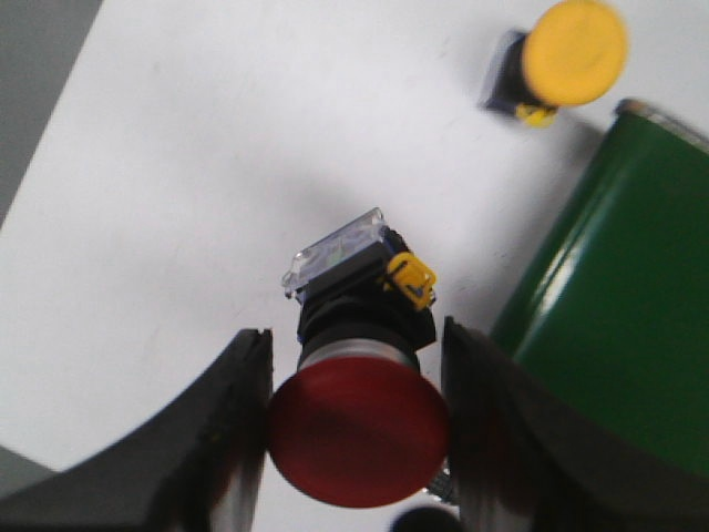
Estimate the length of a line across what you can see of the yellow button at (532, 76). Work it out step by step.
Actual size ≈ 7.6 cm
Edges: (482, 106), (625, 23)
Size in the image = √((625 − 482)² + (106 − 23)²) = 165 px
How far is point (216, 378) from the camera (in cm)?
9.7
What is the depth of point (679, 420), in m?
0.234
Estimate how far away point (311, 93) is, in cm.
27.7
